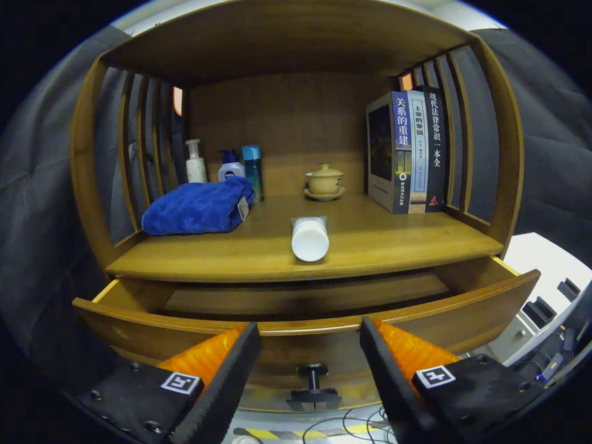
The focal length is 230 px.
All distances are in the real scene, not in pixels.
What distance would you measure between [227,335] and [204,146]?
0.57 m

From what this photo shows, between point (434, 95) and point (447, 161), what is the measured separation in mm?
154

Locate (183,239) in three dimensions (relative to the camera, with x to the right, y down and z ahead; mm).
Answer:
(-185, 30, 337)

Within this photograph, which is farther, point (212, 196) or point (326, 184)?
point (326, 184)

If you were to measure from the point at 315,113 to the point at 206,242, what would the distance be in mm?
444

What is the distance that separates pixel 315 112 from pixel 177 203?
1.357ft

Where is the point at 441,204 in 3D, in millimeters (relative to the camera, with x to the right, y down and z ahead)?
(289, -45, 382)

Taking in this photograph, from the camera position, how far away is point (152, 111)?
0.36 m

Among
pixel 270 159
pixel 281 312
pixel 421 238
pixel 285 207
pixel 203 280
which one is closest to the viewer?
pixel 203 280

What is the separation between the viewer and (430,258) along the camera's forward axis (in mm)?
231

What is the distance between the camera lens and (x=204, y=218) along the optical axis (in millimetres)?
330

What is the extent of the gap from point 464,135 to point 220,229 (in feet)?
1.47

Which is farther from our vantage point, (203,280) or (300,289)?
(300,289)

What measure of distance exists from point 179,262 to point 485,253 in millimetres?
419

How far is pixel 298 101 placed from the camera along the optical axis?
19.82 inches

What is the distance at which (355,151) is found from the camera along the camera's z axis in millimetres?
552

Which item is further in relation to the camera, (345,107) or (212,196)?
(345,107)

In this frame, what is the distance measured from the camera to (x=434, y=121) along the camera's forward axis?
316mm

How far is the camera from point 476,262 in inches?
10.33

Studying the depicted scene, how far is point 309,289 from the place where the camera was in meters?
0.40

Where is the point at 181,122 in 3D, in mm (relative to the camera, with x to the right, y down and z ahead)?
(-306, -308, 488)

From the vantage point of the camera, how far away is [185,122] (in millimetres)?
505

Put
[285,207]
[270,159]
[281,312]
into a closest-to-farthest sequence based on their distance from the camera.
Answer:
[281,312] → [285,207] → [270,159]
